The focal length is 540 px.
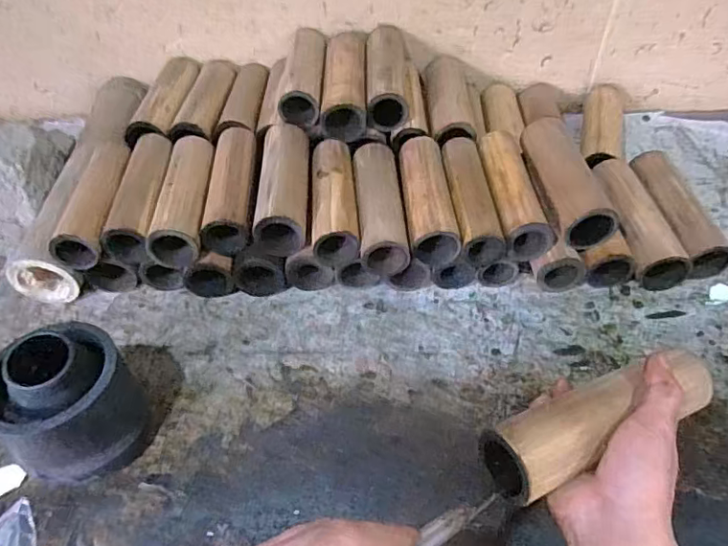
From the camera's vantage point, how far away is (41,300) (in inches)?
24.19

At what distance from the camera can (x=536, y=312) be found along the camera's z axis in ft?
1.955

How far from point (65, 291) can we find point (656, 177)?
0.709 meters

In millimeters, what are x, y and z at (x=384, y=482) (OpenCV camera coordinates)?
(18, 181, 468)

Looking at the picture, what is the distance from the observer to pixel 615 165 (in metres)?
0.675

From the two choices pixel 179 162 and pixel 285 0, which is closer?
pixel 179 162

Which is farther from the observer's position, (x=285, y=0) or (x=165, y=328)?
(x=285, y=0)

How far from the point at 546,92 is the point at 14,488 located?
2.719 ft

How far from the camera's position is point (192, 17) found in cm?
76.9

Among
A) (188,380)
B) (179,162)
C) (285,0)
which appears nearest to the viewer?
(188,380)

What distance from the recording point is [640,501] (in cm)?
31.9

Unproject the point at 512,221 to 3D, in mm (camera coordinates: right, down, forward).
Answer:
(156, -54, 569)

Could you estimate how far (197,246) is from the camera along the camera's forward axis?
580mm

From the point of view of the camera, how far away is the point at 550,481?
0.336 meters

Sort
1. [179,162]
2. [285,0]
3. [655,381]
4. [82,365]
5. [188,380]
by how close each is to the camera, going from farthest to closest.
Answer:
[285,0]
[179,162]
[188,380]
[82,365]
[655,381]

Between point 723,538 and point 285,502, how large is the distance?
1.161ft

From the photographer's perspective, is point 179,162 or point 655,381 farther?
point 179,162

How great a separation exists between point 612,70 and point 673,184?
24.9 cm

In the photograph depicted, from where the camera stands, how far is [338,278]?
0.608m

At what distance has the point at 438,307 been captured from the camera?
60.3cm

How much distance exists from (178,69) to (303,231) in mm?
367

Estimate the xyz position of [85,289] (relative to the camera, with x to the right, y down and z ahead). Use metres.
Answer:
(-0.314, 0.019, 0.611)

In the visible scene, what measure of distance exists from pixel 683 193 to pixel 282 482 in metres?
0.545
